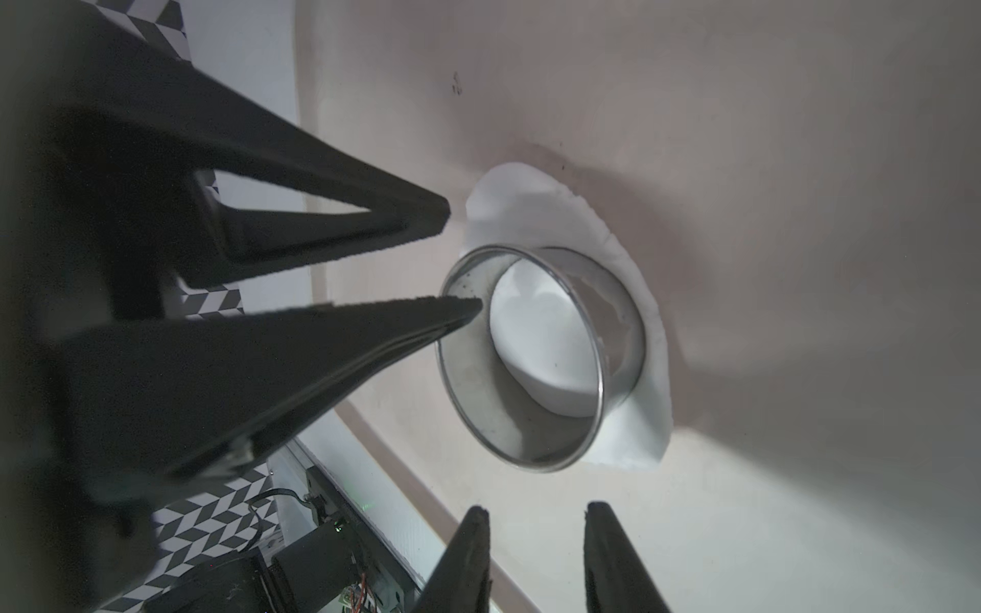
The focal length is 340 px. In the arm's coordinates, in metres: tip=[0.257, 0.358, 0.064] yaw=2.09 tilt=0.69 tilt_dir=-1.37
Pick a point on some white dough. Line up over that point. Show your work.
White dough: pixel (539, 333)
Where the gripper would land: (559, 473)
Offset right in the image ~ -0.024 m
Offset up in the image ~ 0.033 m
Image right, in the arm's axes = (cos(yaw), sin(yaw)) = (cos(2.09), sin(2.09)) = (-0.496, 0.868)
Image up, in the arm's axes = (-sin(yaw), cos(yaw)) = (-0.868, -0.496)
Move = offset right * image right + offset up * image up = -0.024 * (-0.496, 0.868) + 0.033 * (-0.868, -0.496) = (-0.017, -0.037) m
Target = tip + move = (0.257, 0.358) + (-0.017, -0.037) = (0.240, 0.321) m
Distance to move = sqrt((-0.017)**2 + (-0.037)**2) = 0.041 m
Lined up to begin with (within 0.02 m)? 0.041 >= 0.02, so no
